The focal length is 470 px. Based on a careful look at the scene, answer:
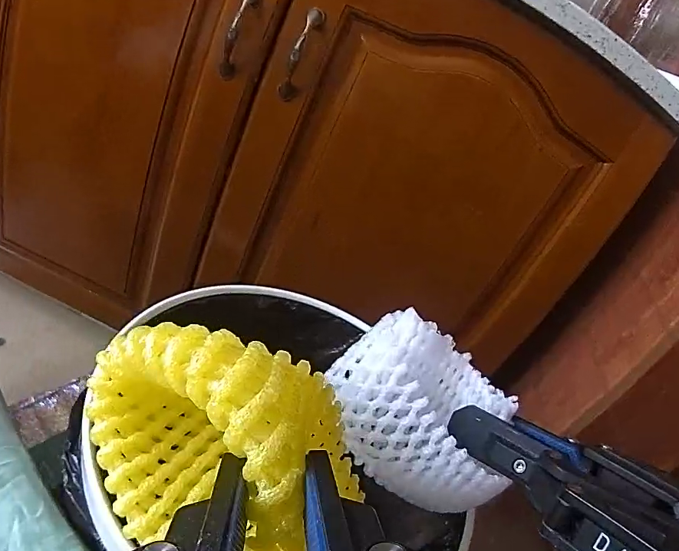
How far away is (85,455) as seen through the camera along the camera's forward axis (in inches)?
6.08

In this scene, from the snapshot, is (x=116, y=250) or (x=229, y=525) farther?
(x=116, y=250)

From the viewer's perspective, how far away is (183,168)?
57.8cm

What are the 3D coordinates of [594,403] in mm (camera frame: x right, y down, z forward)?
(333, 148, 529)

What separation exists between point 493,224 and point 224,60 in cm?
36.5

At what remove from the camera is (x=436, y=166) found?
0.535 m

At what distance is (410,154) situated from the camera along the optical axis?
0.533 metres

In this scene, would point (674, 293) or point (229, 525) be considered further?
point (674, 293)

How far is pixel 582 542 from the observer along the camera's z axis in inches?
4.25

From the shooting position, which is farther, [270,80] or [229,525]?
[270,80]

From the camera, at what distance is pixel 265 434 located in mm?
108

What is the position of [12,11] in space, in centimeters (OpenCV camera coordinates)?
(-42.5, -39.5, 46.9)

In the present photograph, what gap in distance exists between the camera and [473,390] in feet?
0.645

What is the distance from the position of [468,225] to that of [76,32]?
55.3 cm

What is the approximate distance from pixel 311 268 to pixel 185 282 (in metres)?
0.194

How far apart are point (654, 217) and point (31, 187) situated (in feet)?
3.027

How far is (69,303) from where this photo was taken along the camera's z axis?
759mm

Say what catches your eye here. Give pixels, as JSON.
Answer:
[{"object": "yellow foam fruit net", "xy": [201, 409]}, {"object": "white net", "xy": [415, 416]}]
